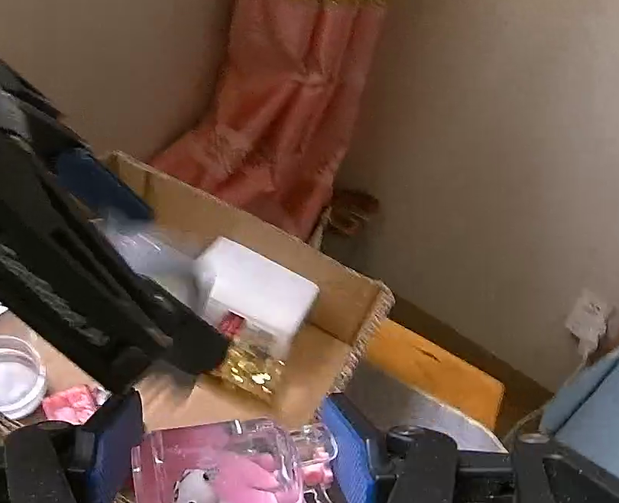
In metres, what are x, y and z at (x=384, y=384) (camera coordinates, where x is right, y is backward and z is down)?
(0.059, -0.427, 0.101)

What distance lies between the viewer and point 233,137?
2.997ft

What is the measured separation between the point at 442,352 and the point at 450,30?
0.766m

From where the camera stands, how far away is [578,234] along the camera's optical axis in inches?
42.49

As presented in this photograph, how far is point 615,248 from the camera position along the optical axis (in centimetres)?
105.0

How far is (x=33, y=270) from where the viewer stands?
4.27 inches

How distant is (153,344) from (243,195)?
810 millimetres

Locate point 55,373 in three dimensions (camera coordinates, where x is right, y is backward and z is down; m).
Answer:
(-0.156, -0.322, 0.076)

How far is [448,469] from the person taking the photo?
0.084 meters

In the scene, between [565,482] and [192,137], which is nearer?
[565,482]

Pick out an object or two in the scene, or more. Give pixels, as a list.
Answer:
- clear pink bottle (228, 484)

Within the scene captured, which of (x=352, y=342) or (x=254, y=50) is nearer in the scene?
(x=352, y=342)

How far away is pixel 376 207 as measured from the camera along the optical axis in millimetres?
1220

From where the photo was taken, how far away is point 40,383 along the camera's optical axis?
261 millimetres

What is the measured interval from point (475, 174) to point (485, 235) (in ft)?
0.444

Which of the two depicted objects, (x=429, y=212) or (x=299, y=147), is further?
(x=429, y=212)

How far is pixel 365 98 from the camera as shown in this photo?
115.4 cm

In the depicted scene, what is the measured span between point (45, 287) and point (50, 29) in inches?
23.58
